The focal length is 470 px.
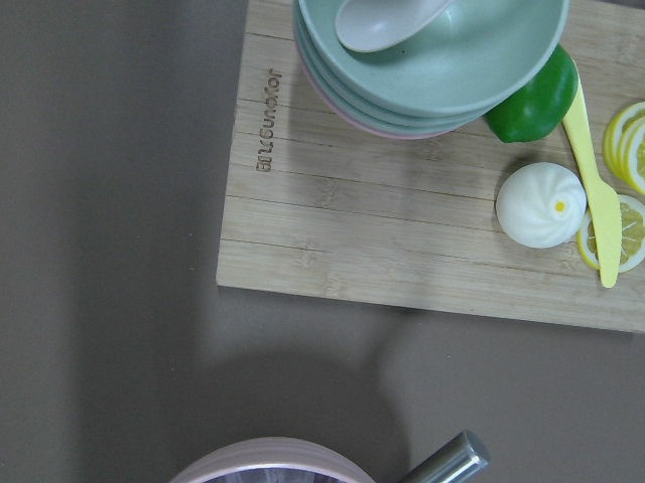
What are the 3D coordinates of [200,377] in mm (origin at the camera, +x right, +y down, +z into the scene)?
(-93, 103, 349)

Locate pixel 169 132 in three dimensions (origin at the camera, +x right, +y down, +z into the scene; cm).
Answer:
(-11.1, -7.8, 33.5)

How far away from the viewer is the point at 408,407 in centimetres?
36.2

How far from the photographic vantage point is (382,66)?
0.269 meters

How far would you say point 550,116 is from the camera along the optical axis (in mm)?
293

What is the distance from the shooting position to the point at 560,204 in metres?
0.306

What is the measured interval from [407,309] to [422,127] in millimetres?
159

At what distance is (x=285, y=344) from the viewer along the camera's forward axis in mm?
352

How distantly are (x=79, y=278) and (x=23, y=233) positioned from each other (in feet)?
0.162

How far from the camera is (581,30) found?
1.112 ft

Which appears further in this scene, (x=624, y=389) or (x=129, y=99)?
(x=624, y=389)

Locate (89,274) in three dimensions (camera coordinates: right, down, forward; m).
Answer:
(-0.170, 0.025, 0.337)

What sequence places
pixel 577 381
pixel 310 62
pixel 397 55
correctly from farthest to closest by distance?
pixel 577 381 > pixel 397 55 > pixel 310 62

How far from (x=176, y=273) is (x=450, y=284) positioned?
7.93 inches

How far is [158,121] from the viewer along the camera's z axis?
334 millimetres

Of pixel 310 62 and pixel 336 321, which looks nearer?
pixel 310 62

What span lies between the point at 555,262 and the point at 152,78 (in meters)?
0.323

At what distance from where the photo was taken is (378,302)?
1.112ft

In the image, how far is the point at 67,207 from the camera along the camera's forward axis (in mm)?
333

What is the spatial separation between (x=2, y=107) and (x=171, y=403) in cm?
24.4

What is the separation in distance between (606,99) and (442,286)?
183 mm

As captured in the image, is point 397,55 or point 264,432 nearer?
point 397,55

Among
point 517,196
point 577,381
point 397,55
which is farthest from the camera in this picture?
point 577,381
